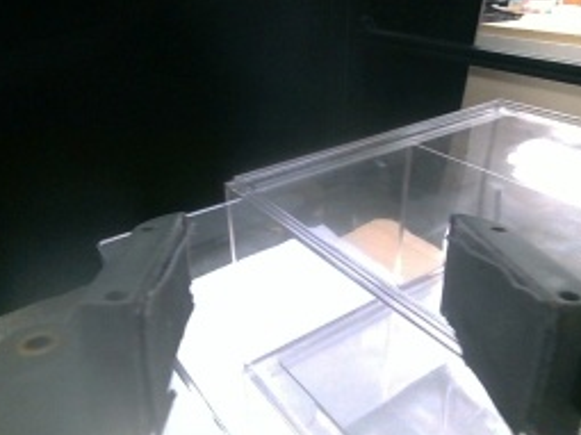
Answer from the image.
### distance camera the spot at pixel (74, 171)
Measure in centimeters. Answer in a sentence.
The camera sees the spot at pixel (74, 171) at a depth of 114.2 cm.

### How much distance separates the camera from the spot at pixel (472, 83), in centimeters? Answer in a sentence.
The range from the camera to the spot at pixel (472, 83) is 125.5 cm.

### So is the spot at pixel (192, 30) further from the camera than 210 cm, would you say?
no

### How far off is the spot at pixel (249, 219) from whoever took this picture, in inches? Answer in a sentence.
In camera coordinates, the spot at pixel (249, 219) has a depth of 8.2 in.

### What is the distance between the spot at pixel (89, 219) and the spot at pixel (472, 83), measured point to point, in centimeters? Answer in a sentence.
The distance separating the spot at pixel (89, 219) and the spot at pixel (472, 83) is roughly 101.7 cm.

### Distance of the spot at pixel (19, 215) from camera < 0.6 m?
no

